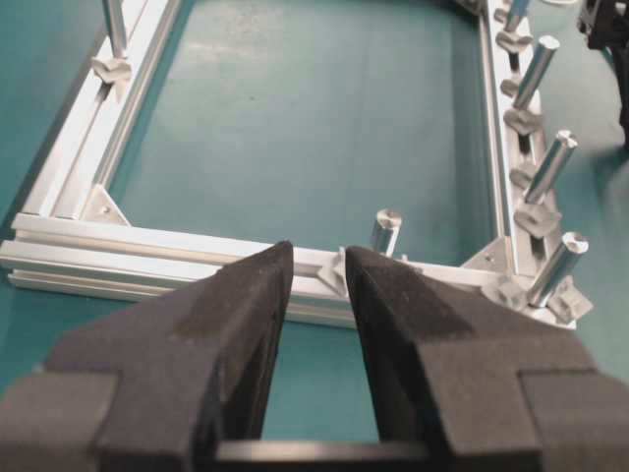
Question: Answer this for the image: the point at (x=428, y=301) closer to the camera than the point at (x=400, y=253)? Write 1 for yes and 0 for no.
Answer: 1

Question: At what distance from the camera does the point at (x=325, y=162) appear?
Answer: I'd estimate 42.1 cm.

Question: Estimate the real-world distance between the point at (x=279, y=47) and the point at (x=86, y=272).
Answer: Close to 25.0 cm.

Question: What's the range from the camera to the point at (x=279, y=47)?
Answer: Roughly 49.1 cm from the viewpoint.

Question: Work out how far the point at (x=436, y=79) is from the point at (x=222, y=71).
Answer: Roughly 16.4 cm.

Question: Estimate the real-world distance between the point at (x=428, y=301) and the point at (x=400, y=253).
Answer: Around 28.4 cm.

Question: camera to the point at (x=222, y=71) distance pls
Answer: Depth: 47.0 cm.

Question: Which object lies further away from the lens, the point at (x=86, y=272) or the point at (x=436, y=79)?
Answer: I'd go with the point at (x=436, y=79).

